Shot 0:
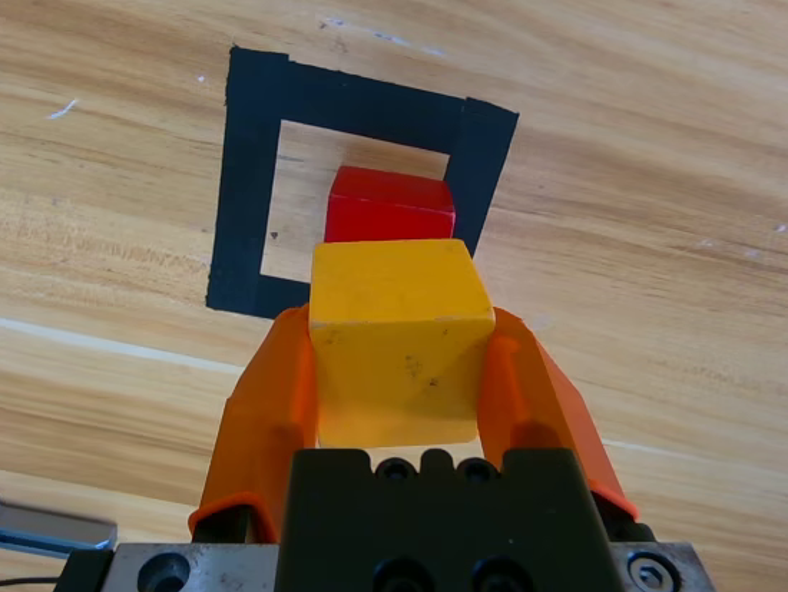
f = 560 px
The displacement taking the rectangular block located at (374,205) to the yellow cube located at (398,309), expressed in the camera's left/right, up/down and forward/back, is 0.2 inches right, 1.2 inches down and 1.8 inches back.
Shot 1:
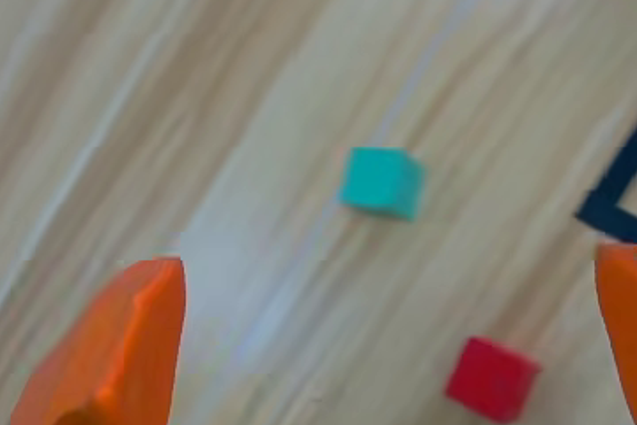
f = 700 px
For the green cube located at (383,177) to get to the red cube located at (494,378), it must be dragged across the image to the right.
